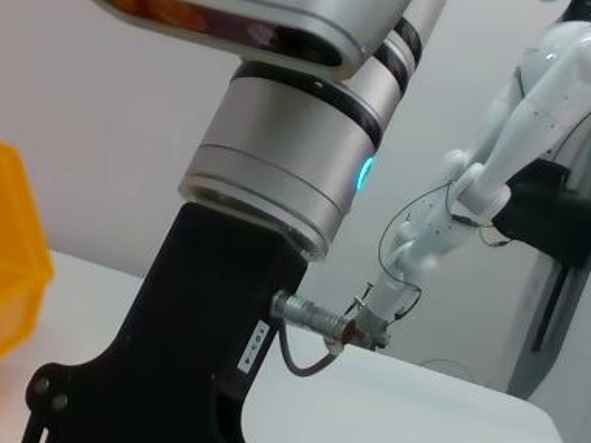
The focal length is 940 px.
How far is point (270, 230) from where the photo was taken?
0.291 meters

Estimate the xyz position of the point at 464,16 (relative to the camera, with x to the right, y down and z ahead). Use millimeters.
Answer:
(422, -514, 2434)

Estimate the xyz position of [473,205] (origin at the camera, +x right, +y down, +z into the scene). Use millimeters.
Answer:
(361, -32, 1937)

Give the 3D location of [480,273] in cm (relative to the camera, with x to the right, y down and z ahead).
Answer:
(46.0, 13.1, 237.9)

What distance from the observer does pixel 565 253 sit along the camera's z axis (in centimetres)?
198.9

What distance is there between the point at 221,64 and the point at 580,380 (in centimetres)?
146.6

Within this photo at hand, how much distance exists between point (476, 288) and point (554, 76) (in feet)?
2.322

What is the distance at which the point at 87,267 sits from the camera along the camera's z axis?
759mm

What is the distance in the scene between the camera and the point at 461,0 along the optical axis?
95.60 inches

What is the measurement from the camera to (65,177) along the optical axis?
2.618 ft

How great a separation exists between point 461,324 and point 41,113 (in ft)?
5.794

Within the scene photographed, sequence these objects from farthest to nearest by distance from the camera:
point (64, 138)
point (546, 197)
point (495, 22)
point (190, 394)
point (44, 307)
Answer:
point (495, 22) → point (546, 197) → point (64, 138) → point (44, 307) → point (190, 394)

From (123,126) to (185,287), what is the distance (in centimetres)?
52.3

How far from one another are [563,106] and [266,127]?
63.98 inches

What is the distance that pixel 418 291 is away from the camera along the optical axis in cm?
196.2

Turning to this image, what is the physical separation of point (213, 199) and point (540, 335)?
1.841 m

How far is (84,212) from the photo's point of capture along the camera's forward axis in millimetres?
802

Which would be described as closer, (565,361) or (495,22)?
(565,361)

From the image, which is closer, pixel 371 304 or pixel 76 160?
pixel 76 160

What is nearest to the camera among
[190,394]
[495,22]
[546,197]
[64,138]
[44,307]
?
[190,394]

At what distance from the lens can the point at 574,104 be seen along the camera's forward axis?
1825mm

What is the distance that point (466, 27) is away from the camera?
2.437 meters

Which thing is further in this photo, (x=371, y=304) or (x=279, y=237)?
(x=371, y=304)
